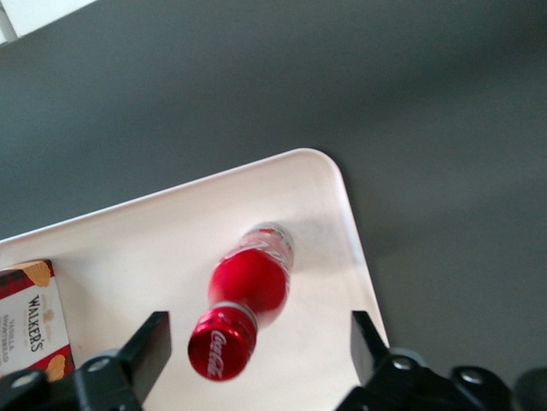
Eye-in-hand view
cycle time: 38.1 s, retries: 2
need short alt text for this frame A red bottle and a Walkers box sit on a pale tray over a grey surface, seen between gripper fingers.
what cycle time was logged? The logged cycle time is 38.1 s.
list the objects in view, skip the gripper bottle, Walkers box, tray
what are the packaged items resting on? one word tray
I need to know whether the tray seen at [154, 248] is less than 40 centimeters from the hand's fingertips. yes
